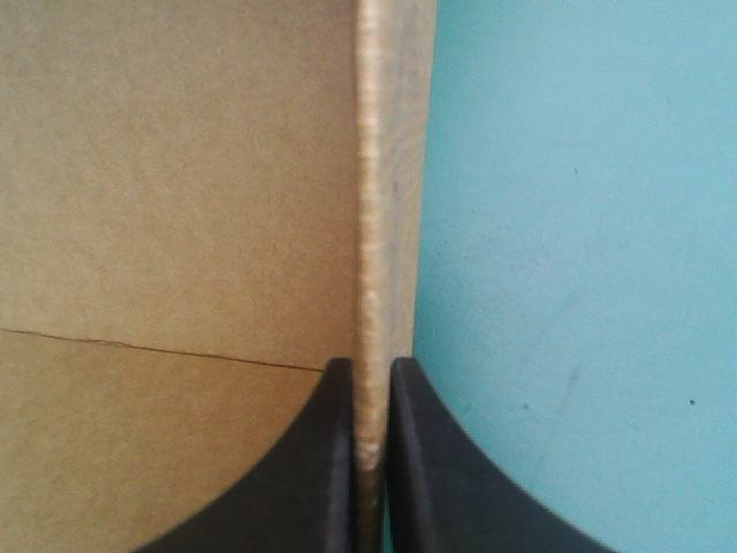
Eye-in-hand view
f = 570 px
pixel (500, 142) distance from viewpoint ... 17.0 inches
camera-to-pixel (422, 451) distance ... 3.3 inches
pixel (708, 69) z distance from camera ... 16.6 inches
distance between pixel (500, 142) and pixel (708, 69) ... 6.3 inches
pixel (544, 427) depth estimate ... 14.6 inches
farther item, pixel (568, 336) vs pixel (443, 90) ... pixel (443, 90)
